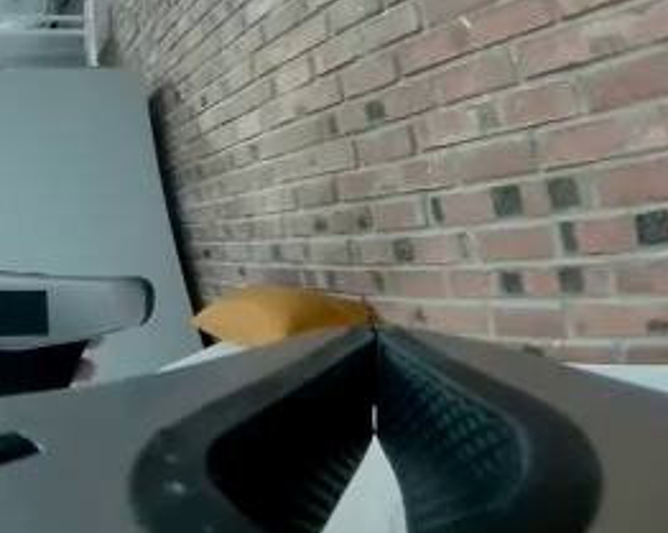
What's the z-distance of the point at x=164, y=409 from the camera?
Roughly 77 millimeters
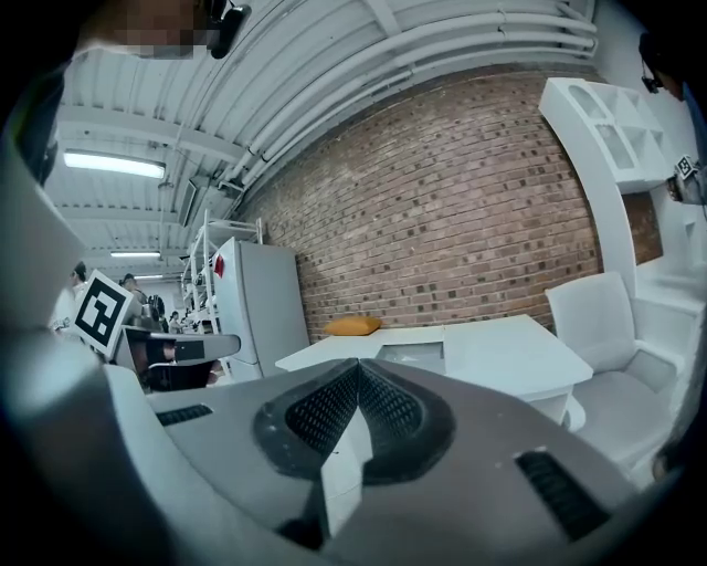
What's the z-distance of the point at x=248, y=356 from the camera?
Roughly 958 millimeters
